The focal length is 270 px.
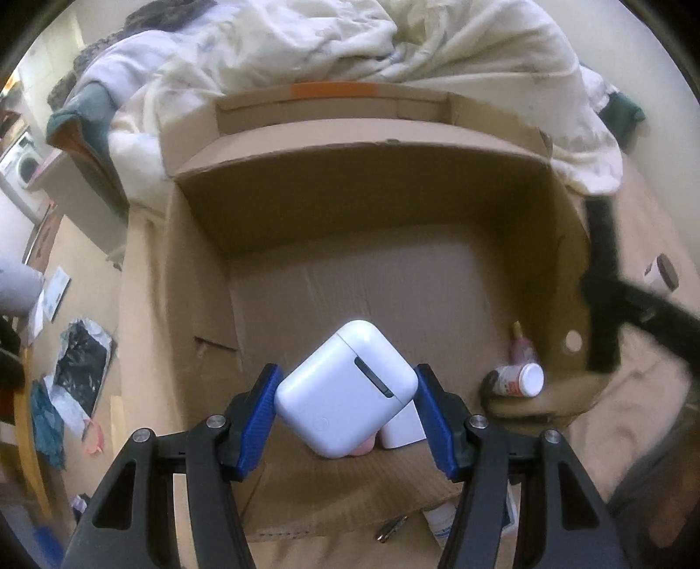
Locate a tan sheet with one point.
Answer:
[635, 420]

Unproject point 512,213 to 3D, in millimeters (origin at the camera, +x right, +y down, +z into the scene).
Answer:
(167, -85, 226)

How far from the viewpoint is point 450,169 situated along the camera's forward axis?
16.4 centimetres

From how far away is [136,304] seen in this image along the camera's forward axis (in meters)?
0.233

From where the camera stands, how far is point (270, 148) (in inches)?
5.12

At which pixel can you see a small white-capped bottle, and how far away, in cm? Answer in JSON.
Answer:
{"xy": [516, 381], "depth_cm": 17.0}

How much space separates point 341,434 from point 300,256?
156 millimetres

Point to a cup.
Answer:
(661, 274)

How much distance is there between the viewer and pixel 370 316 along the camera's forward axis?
21.2 cm

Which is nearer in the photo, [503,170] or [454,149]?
[454,149]

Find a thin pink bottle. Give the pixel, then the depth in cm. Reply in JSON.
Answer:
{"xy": [521, 346], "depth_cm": 20.9}

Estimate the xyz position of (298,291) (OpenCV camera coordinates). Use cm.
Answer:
(-3.9, -0.5, 21.0)

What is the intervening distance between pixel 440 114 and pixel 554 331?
29.1 centimetres

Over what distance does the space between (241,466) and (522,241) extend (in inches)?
10.95

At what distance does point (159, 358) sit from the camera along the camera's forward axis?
0.209 m

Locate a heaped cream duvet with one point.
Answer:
(350, 48)

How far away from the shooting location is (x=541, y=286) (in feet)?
0.684

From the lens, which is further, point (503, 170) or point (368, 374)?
point (503, 170)

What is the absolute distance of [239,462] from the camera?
6.2 centimetres

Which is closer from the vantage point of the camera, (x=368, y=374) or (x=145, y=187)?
(x=368, y=374)

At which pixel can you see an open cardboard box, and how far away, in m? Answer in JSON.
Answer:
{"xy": [394, 175], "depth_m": 0.162}

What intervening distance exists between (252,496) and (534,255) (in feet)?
0.968

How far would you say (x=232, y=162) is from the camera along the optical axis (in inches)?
4.66
